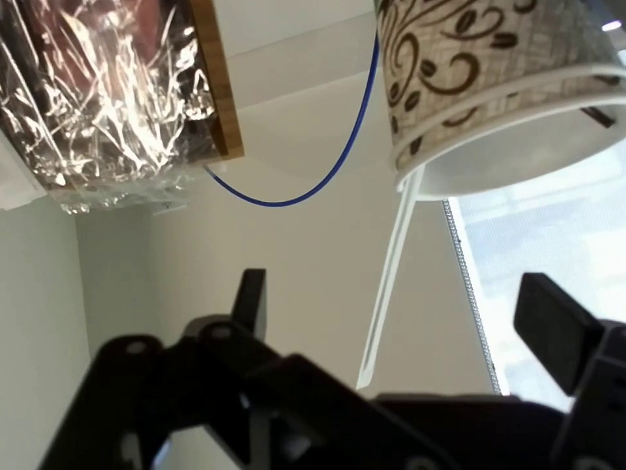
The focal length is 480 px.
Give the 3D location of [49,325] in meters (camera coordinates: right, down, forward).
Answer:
(-0.420, 0.144, 0.751)

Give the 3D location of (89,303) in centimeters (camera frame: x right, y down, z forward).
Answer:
(-39.7, 12.1, 83.8)

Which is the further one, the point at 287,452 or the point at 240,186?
the point at 240,186

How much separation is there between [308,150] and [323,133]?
0.127 feet

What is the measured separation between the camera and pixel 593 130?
0.19 m

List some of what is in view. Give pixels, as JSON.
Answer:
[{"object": "white plastic knife", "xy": [388, 281]}]

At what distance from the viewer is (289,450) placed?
0.334 feet

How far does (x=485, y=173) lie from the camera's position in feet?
0.72

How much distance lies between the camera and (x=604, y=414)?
0.272 ft

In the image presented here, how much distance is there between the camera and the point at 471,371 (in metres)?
0.72

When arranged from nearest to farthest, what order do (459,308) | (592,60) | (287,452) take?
(287,452), (592,60), (459,308)

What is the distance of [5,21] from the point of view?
0.18m

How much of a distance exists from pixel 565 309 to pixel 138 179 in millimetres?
176

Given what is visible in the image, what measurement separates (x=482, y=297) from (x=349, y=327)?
21.3 centimetres

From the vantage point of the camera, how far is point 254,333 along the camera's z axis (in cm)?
12.4

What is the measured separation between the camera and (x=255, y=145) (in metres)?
0.84

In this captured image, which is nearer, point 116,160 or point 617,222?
point 116,160

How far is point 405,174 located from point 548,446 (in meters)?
0.11
